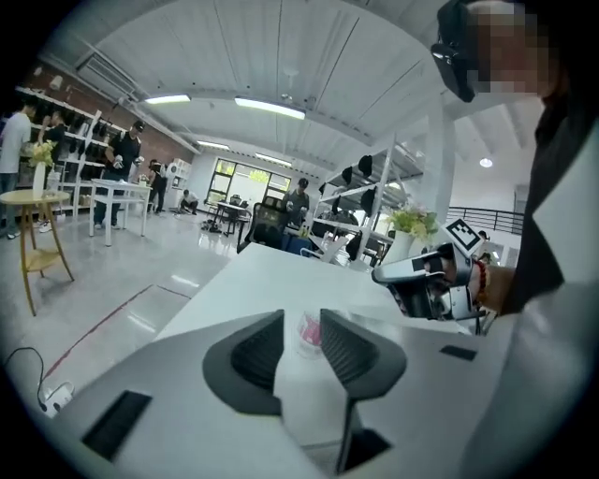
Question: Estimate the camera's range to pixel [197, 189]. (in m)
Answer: 4.113

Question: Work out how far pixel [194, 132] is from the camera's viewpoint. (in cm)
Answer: 303.4

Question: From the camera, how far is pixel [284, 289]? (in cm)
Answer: 31.4

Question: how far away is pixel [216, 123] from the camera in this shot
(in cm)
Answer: 285.6

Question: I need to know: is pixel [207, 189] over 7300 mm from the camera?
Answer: No

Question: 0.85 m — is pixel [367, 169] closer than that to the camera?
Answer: No

